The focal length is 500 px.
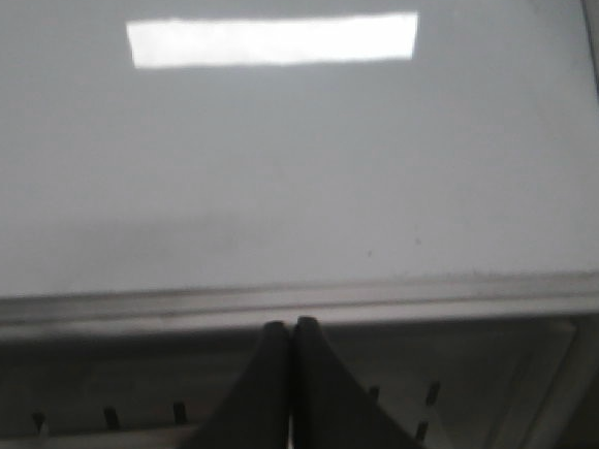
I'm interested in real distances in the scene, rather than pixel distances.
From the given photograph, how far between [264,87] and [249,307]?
9.5cm

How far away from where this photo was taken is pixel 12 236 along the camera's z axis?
0.20m

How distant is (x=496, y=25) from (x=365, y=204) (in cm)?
10.7

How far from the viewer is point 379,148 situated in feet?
0.72

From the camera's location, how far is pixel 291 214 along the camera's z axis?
21.1 cm

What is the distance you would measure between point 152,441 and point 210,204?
0.18 meters

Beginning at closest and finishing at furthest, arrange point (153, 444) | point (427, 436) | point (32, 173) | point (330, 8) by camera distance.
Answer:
point (32, 173), point (330, 8), point (153, 444), point (427, 436)

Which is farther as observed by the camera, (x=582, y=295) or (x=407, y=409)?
(x=407, y=409)

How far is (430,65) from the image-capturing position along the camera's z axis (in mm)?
231

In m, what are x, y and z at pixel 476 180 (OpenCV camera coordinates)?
(0.077, -0.019, 0.223)

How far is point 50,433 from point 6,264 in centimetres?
15.7

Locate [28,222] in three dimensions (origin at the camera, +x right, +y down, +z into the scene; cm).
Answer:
(-10.7, -0.1, 19.9)

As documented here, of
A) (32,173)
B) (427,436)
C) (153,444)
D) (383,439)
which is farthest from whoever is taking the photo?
(427,436)

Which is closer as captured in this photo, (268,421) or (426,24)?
(268,421)

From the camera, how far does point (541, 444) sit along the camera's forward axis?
1.112ft

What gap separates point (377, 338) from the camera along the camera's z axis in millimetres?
213

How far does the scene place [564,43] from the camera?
239mm

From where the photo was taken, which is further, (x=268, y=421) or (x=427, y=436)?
(x=427, y=436)

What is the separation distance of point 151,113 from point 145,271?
0.07 meters

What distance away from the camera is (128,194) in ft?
0.67

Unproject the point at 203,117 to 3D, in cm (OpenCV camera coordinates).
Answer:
(-4.1, -4.6, 21.5)

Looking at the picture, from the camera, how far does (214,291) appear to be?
0.20 m

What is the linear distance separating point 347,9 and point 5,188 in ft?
0.54
